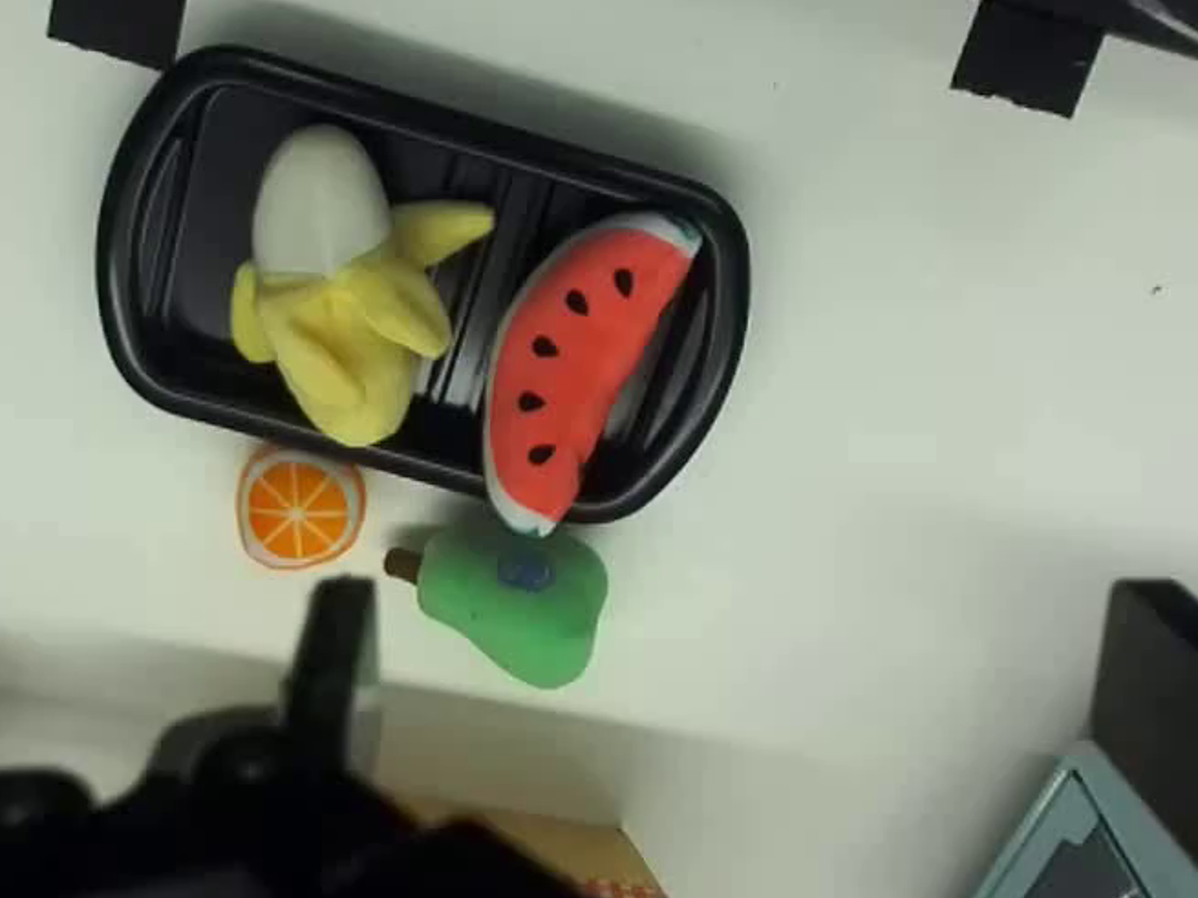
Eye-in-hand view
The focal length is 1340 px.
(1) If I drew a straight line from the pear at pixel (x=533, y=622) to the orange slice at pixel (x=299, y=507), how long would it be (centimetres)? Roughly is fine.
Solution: Approximately 11 cm.
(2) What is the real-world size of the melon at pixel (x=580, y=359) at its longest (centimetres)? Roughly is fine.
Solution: Approximately 13 cm.
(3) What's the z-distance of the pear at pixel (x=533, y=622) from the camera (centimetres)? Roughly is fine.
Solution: Approximately 56 cm.
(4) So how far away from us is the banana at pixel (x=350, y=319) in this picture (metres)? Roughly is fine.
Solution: Approximately 0.51 m.
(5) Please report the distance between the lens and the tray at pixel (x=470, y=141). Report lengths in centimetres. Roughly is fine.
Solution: Approximately 51 cm.
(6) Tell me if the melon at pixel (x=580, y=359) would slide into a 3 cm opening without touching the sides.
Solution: No.
